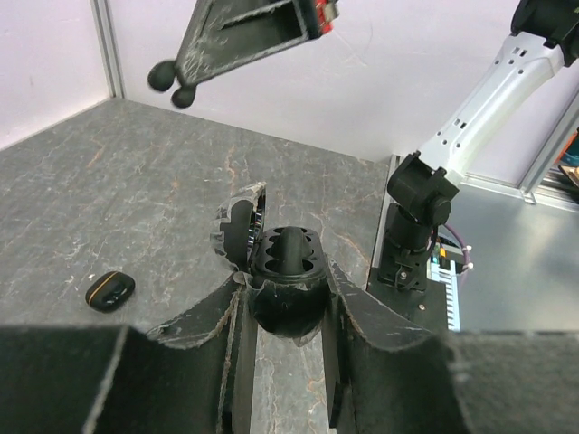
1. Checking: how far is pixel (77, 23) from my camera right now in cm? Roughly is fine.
77
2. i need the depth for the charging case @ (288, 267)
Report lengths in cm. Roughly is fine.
12
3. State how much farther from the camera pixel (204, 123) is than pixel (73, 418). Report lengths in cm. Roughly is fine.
81
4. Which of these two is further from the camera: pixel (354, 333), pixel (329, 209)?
pixel (329, 209)
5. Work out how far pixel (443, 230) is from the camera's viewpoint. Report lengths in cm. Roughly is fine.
63
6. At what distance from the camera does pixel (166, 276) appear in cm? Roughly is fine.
48
